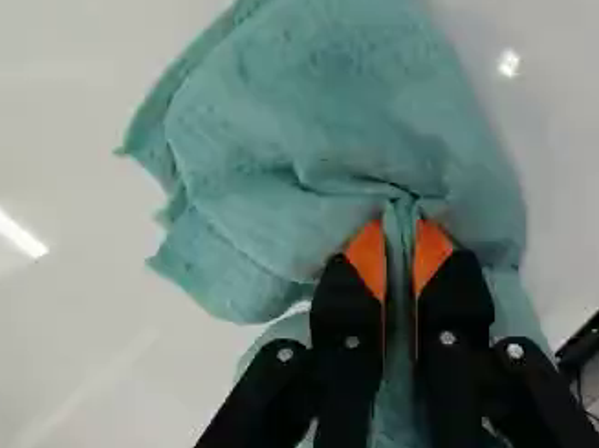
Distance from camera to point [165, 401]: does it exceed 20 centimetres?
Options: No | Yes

Yes

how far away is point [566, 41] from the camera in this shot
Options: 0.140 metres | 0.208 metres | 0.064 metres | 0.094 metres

0.140 metres

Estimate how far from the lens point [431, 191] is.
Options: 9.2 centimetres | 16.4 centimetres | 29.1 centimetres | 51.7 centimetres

16.4 centimetres

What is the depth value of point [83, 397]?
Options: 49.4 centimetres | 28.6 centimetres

49.4 centimetres

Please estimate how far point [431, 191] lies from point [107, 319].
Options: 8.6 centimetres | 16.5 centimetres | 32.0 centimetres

32.0 centimetres

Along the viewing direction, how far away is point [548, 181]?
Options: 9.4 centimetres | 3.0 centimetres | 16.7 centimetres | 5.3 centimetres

16.7 centimetres

